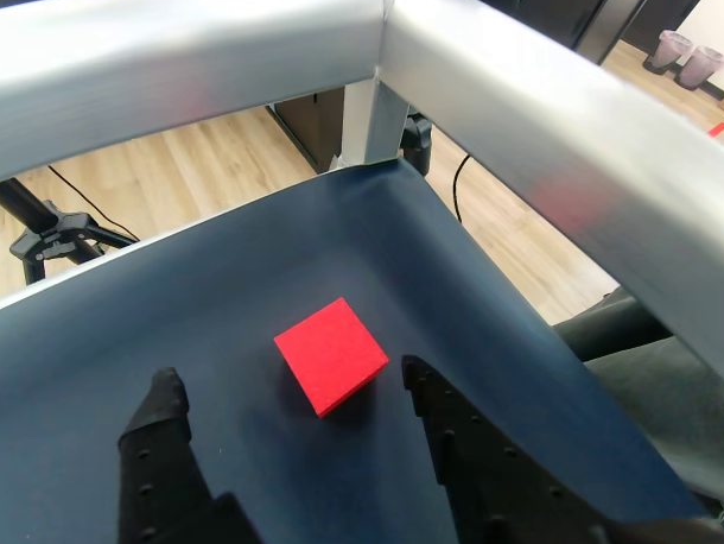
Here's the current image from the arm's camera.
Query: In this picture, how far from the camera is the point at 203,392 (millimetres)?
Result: 151
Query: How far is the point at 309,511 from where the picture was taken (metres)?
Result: 0.131
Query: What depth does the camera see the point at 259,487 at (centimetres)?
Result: 13.3
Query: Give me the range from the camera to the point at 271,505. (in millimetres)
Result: 130
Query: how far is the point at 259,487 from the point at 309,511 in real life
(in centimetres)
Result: 2.5
